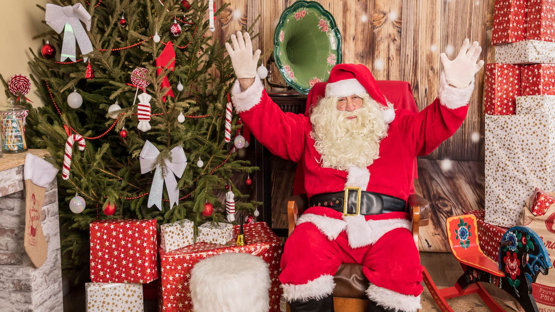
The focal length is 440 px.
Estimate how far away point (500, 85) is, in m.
2.703
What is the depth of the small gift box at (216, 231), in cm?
205.5
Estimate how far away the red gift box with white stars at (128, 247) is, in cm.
188.8
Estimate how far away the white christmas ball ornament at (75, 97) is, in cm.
189.4
